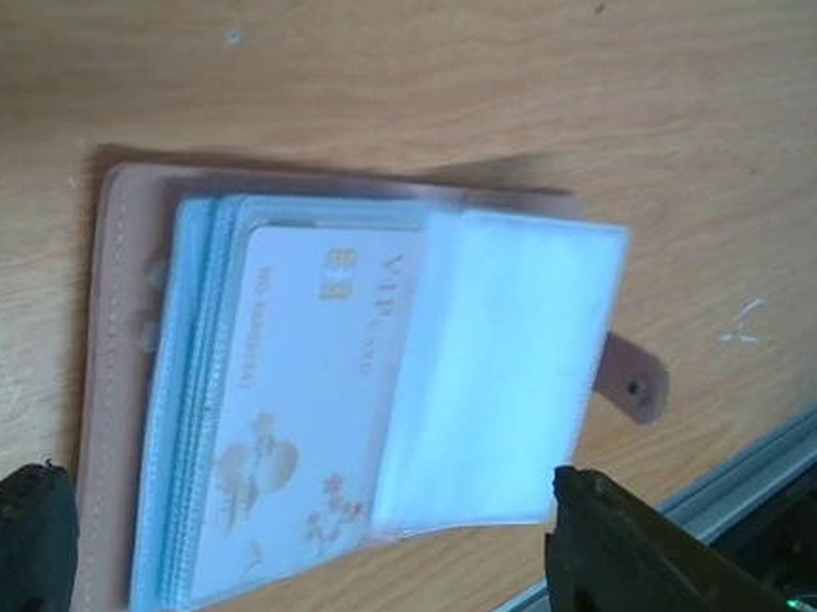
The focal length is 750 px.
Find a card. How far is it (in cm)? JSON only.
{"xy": [326, 291], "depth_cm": 16.6}
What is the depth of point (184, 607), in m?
0.163
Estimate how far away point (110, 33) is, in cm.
13.7
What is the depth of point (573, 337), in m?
0.208
